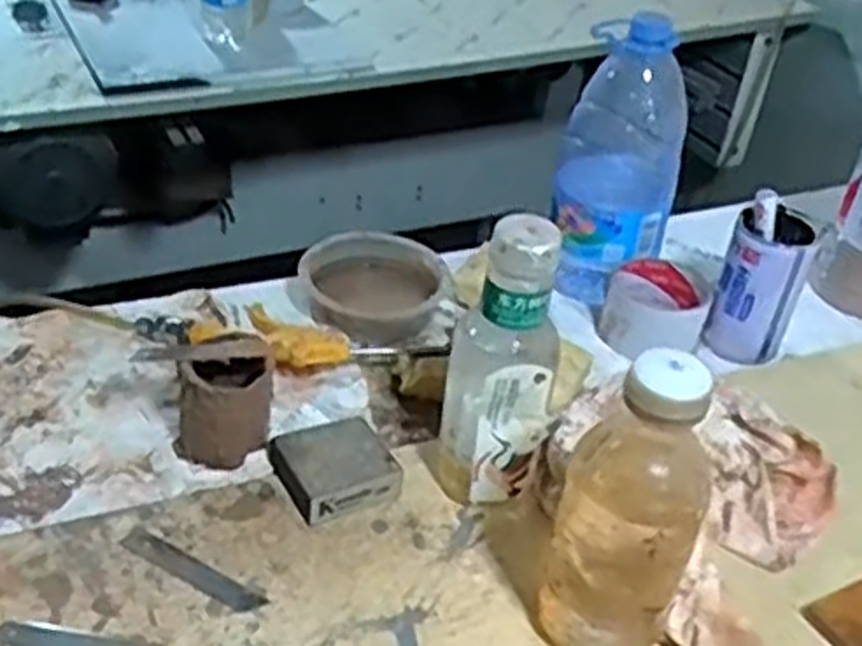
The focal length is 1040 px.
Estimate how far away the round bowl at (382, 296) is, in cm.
89.2
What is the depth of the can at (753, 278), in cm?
84.6
